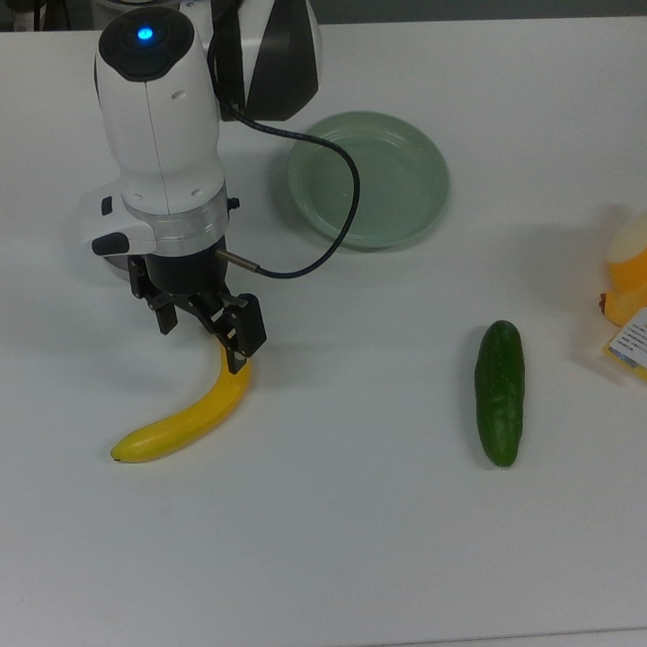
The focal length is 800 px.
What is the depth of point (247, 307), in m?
0.71
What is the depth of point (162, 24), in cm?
56.4
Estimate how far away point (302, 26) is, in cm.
62.6
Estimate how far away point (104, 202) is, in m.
0.67
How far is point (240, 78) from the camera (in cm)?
63.4
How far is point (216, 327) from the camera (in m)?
0.75
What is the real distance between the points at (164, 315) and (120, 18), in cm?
32.6
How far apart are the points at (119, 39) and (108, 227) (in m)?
0.15
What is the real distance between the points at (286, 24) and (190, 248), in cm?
18.9
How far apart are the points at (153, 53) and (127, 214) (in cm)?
14.2
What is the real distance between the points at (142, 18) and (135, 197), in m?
0.13
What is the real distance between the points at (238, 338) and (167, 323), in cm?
12.3
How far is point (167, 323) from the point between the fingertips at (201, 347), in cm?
4.5
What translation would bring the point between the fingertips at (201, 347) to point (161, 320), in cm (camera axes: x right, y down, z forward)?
-4.1, -2.8, 0.0
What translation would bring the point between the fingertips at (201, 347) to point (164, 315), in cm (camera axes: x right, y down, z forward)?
-3.8, -3.2, 0.3
